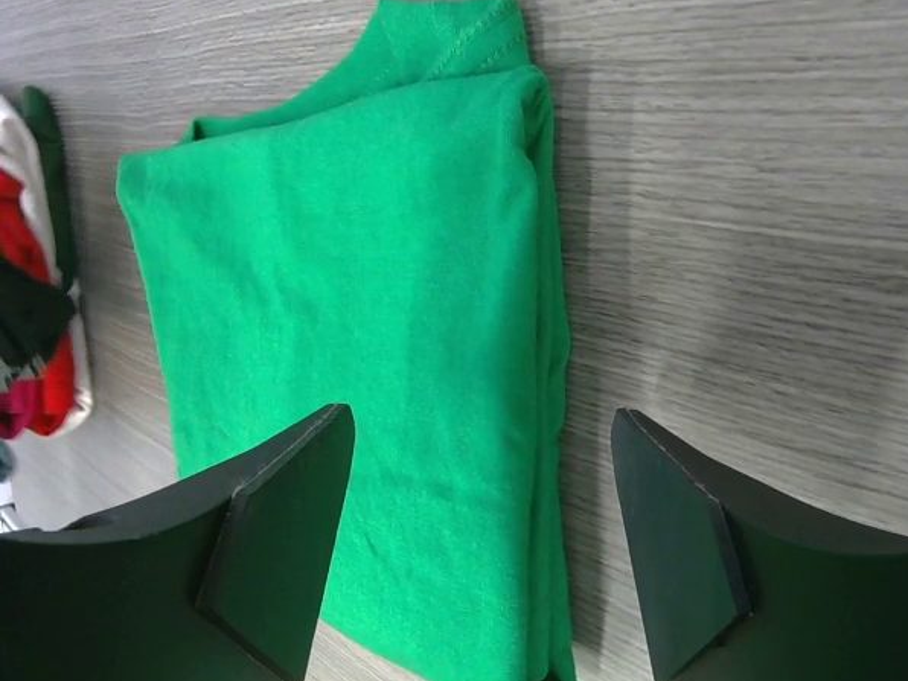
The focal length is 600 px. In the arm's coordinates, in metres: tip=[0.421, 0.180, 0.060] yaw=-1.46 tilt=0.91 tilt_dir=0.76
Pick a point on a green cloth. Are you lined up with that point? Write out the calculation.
Green cloth: at (346, 244)
Where the gripper would land if it went straight down: (508, 410)
Offset right in the picture ≈ -0.068 m
Offset up in the picture ≈ 0.043 m
Picture right, in the arm's axes = (cos(yaw), sin(yaw)) = (cos(-1.46), sin(-1.46)) = (0.111, -0.994)
Picture up, in the arm's axes = (-sin(yaw), cos(yaw)) = (0.994, 0.111)
Move = offset right × picture right + offset up × picture up = -0.068 × (0.111, -0.994) + 0.043 × (0.994, 0.111) = (0.035, 0.072) m
Target = tip + move = (0.421, 0.180) + (0.035, 0.072) = (0.456, 0.252) m
Distance to move = √(0.035² + 0.072²) = 0.080 m
Lined up (within 0.02 m)? 0.080 ≥ 0.02, so no
